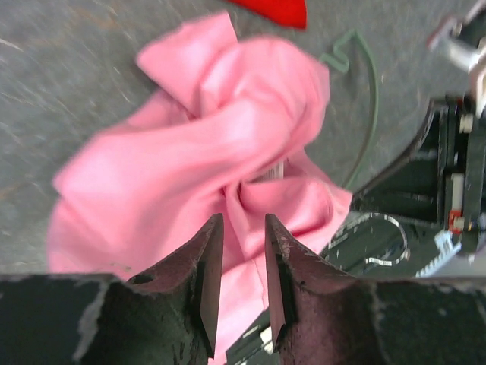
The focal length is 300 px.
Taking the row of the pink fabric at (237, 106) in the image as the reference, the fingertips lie below it.
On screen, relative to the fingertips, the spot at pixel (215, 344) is lower.
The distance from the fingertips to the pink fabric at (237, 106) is 13.3 centimeters.
